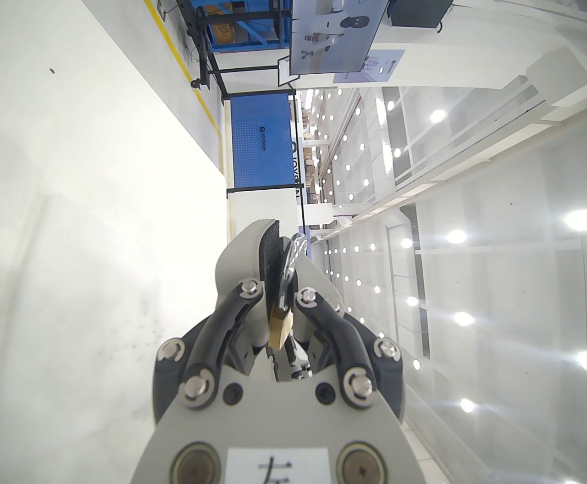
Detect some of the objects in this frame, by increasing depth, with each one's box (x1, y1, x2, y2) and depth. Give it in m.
- large display screen: [290, 0, 388, 75]; 1.925 m
- blue metal shelf: [191, 0, 291, 52]; 2.209 m
- blue partition panel: [231, 94, 295, 188]; 3.176 m
- ceiling light: [460, 398, 476, 413]; 3.432 m
- ceiling light: [430, 110, 446, 123]; 3.512 m
- ceiling light: [454, 312, 474, 326]; 3.561 m
- ceiling light: [447, 230, 467, 244]; 3.655 m

